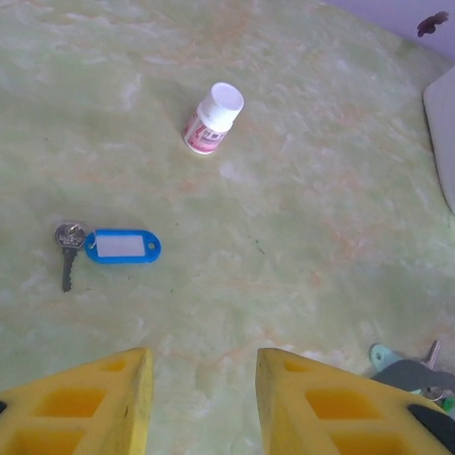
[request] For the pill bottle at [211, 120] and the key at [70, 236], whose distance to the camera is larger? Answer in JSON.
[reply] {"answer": "pill bottle"}
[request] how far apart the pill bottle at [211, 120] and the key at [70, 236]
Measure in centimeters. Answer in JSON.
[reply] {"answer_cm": 12}
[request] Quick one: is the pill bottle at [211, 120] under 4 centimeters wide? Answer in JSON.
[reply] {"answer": true}
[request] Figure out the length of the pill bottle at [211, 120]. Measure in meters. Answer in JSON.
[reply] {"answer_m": 0.06}
